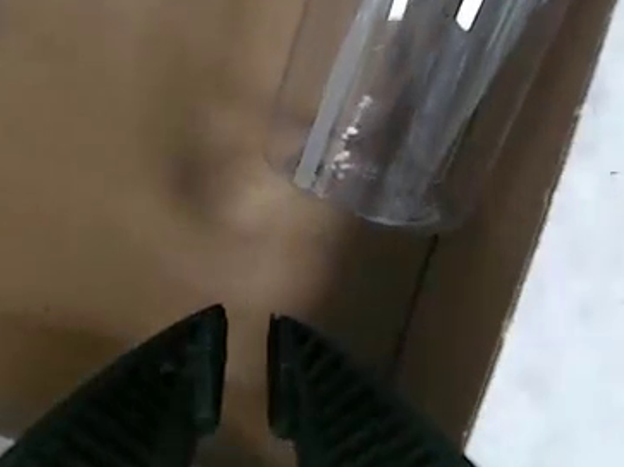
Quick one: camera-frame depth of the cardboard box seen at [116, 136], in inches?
The cardboard box seen at [116, 136] sits about 6.9 inches away.
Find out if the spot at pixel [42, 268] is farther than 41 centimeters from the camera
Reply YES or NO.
NO
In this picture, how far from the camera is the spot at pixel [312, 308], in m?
0.178 meters.
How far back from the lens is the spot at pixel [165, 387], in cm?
Around 11.6 centimeters.
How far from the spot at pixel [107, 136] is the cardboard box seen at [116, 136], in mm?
Around 2 millimeters, point to point.
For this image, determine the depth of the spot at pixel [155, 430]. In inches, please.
Depth: 4.2 inches.
